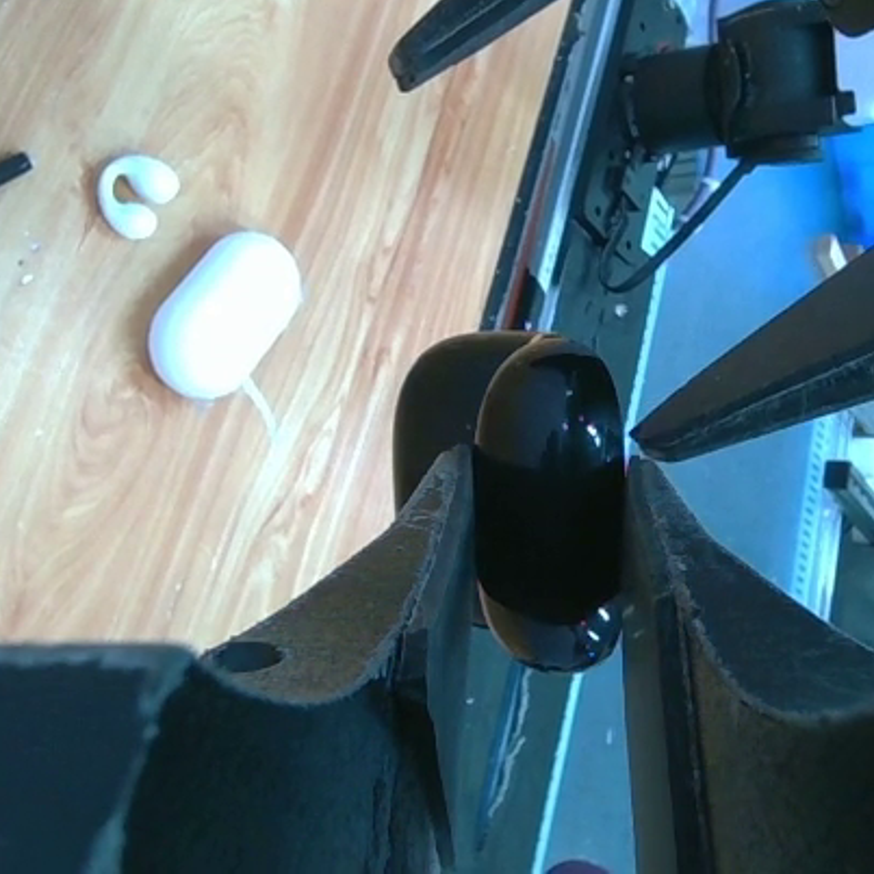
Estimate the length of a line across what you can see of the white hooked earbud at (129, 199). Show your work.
True size ≈ 2.7 cm
Edge pixels: (113, 227), (153, 158)
Apparent size = sqrt((153 - 113)^2 + (227 - 158)^2) = 80 px
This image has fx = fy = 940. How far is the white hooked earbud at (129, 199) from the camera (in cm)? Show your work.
Depth = focal length * true size / apparent size = 940 * 2.7 / 80 = 31.7 cm
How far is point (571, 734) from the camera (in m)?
0.55
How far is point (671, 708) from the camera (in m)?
0.08
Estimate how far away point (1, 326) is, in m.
0.28
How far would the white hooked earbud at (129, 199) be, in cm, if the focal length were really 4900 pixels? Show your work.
Depth = focal length * true size / apparent size = 4900 * 2.7 / 80 = 165.4 cm
